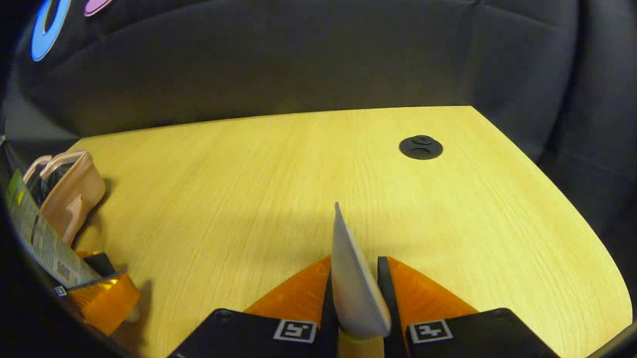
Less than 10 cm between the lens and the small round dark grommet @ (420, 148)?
No.
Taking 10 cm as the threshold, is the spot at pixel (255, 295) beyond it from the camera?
Yes.
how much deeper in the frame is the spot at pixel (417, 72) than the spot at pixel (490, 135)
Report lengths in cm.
4.3
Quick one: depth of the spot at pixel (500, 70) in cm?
29.1
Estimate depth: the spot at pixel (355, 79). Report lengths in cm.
33.9
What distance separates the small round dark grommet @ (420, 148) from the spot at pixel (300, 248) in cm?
19.5
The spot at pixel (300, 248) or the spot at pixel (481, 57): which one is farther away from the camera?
spot at pixel (481, 57)
